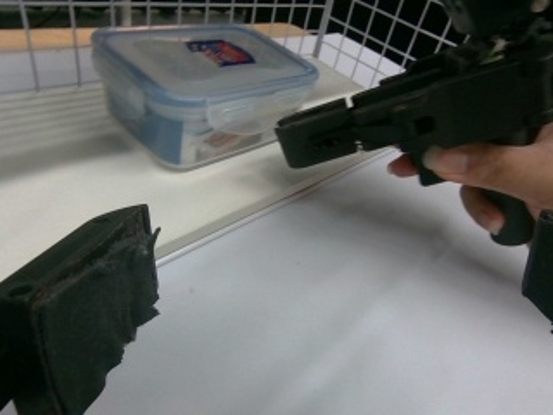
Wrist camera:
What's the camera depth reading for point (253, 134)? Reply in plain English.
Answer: The distance from the camera to point (253, 134) is 243mm.
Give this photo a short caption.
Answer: Clear food box beside a handheld gripper
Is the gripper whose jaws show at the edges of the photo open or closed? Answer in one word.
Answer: Open
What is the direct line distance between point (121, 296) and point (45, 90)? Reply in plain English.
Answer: A straight line from point (121, 296) to point (45, 90) would be 243mm long.
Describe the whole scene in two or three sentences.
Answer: A clear plastic box with a blue-rimmed lid sits on a white surface in front of a wire grid. On the right, a hand holds a black gripper-like device pointing towards the box. Dark jaws of the camera's own gripper show at the left and right edges, above a smooth white surface.
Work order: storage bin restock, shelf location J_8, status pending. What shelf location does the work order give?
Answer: J_8
